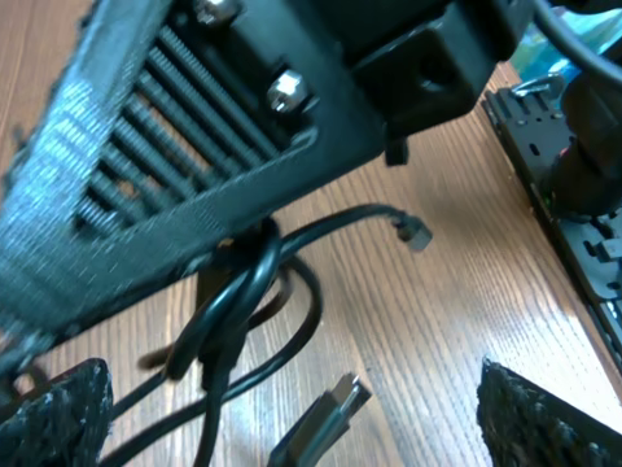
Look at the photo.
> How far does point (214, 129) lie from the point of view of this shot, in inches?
3.3 in
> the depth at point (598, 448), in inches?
2.4 in
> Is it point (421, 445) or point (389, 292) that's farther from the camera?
point (389, 292)
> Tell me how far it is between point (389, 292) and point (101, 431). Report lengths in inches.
12.5 in
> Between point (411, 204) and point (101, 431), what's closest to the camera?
point (101, 431)
